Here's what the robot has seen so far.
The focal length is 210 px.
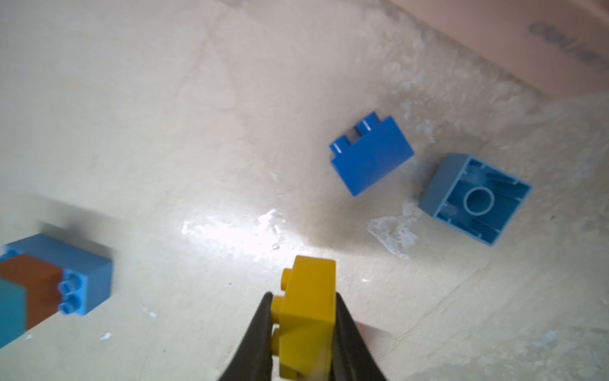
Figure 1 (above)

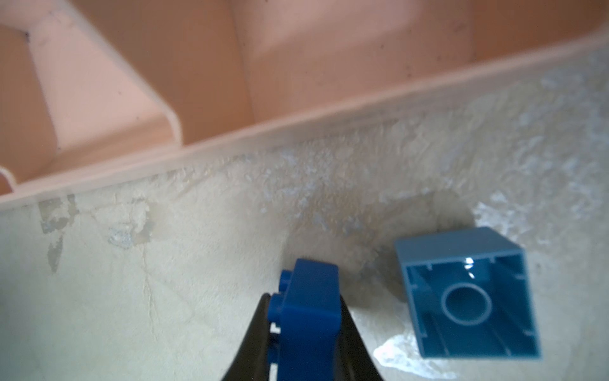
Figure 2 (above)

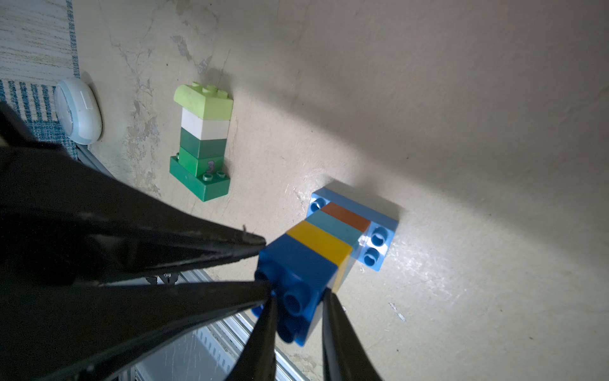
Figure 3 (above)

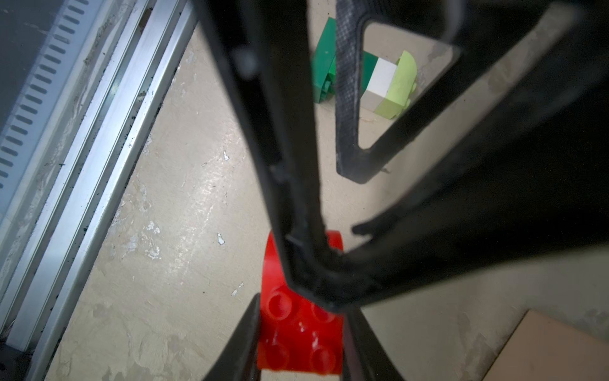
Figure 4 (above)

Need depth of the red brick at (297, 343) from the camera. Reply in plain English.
By my estimate, the red brick at (297, 343) is 8.0 cm from the camera.

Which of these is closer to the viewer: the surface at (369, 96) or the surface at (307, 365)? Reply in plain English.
Between the surface at (369, 96) and the surface at (307, 365), the one more in the foreground is the surface at (307, 365).

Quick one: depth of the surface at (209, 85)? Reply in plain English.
In this image, the depth of the surface at (209, 85) is roughly 22.8 cm.

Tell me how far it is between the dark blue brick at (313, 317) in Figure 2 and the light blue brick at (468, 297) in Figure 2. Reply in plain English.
The dark blue brick at (313, 317) in Figure 2 and the light blue brick at (468, 297) in Figure 2 sit about 5.0 cm from each other.

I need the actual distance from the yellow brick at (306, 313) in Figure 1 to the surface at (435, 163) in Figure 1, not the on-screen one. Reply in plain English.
The yellow brick at (306, 313) in Figure 1 and the surface at (435, 163) in Figure 1 sit about 10.4 cm from each other.

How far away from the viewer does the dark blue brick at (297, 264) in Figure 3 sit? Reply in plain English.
The dark blue brick at (297, 264) in Figure 3 appears at a camera distance of 9.2 cm.

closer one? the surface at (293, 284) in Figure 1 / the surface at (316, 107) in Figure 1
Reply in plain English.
Checking the surface at (293, 284) in Figure 1 against the surface at (316, 107) in Figure 1, the one with less depth is the surface at (293, 284) in Figure 1.

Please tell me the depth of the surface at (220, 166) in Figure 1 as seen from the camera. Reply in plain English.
By my estimate, the surface at (220, 166) in Figure 1 is 13.8 cm from the camera.

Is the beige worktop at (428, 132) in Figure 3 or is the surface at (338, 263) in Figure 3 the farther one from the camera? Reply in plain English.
Between the surface at (338, 263) in Figure 3 and the beige worktop at (428, 132) in Figure 3, the one that lies farther from the camera is the beige worktop at (428, 132) in Figure 3.

